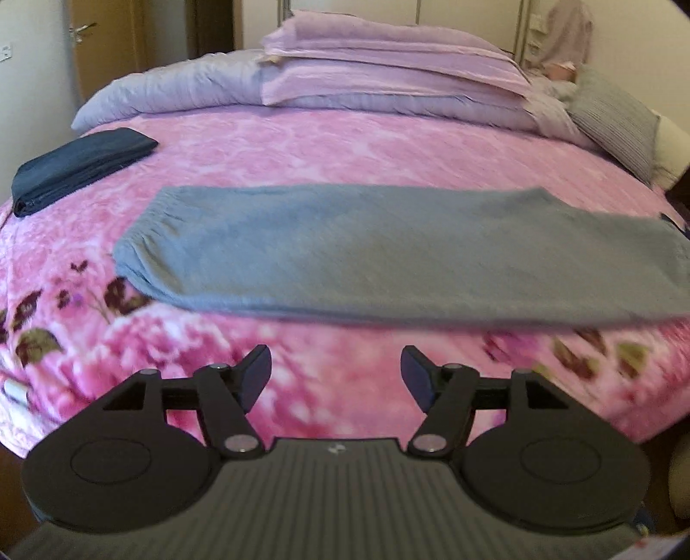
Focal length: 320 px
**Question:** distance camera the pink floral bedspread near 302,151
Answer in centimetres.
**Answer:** About 54.3 cm from the camera.

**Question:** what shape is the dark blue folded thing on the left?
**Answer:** a flat, rough rectangle

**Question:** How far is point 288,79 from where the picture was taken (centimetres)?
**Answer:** Around 67.5 cm.

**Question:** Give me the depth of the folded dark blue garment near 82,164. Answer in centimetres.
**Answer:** Looks like 43.5 cm.

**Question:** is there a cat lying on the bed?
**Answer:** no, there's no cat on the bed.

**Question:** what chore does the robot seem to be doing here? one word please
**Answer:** folding

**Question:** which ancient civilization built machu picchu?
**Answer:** the inca

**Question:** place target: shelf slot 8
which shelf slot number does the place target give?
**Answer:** slot 8

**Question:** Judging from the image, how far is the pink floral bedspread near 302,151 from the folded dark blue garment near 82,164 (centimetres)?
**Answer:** I get 42.6 cm.

